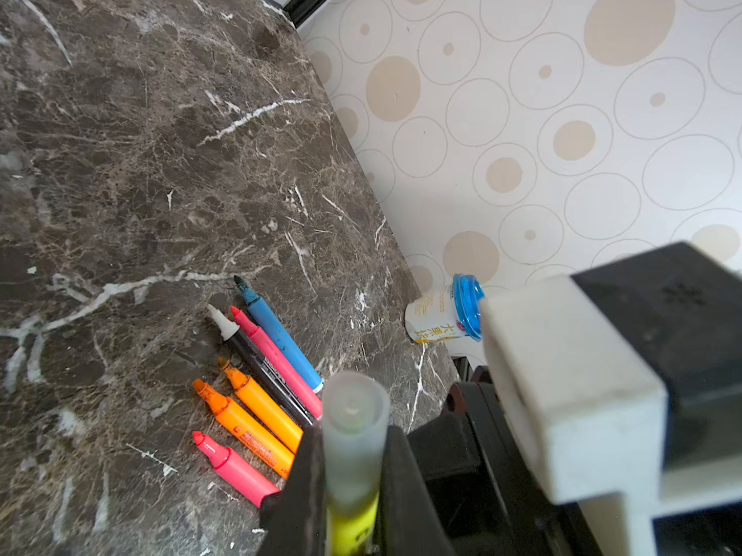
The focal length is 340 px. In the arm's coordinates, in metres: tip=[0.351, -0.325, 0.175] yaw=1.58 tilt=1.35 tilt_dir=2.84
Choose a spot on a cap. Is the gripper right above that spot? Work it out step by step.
Cap: pixel (355, 409)
Where the gripper would land: (87, 499)
Error right in the image ≈ -0.022 m (measured parallel to the ground, though from here the point appears right of the landing spot)
Error up in the image ≈ -0.001 m
Image right, in the arm's axes = (cos(yaw), sin(yaw)) = (cos(1.58), sin(1.58)) = (-0.009, 1.000)
Image up, in the arm's axes = (-sin(yaw), cos(yaw)) = (-1.000, -0.009)
Move = error right × image right + error up × image up = -0.022 × (-0.009, 1.000) + (-0.001) × (-1.000, -0.009) = (0.001, -0.022) m
Goal = tip + move = (0.351, -0.325) + (0.001, -0.022) = (0.352, -0.347) m
Length of the move = √(0.001² + (-0.022)²) = 0.022 m
Lined up (within 0.02 m)? 0.022 ≥ 0.02, so no
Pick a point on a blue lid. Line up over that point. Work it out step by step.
Blue lid: pixel (468, 307)
Where the gripper would land: (87, 499)
Error right in the image ≈ 0.345 m
Error up in the image ≈ 0.234 m
Image right, in the arm's axes = (cos(yaw), sin(yaw)) = (cos(1.58), sin(1.58)) = (-0.009, 1.000)
Image up, in the arm's axes = (-sin(yaw), cos(yaw)) = (-1.000, -0.009)
Move = error right × image right + error up × image up = 0.345 × (-0.009, 1.000) + 0.234 × (-1.000, -0.009) = (-0.237, 0.343) m
Goal = tip + move = (0.351, -0.325) + (-0.237, 0.343) = (0.114, 0.018) m
Length of the move = √((-0.237)² + 0.343²) = 0.417 m
Lined up before the move (within 0.02 m)? 0.417 ≥ 0.02, so no
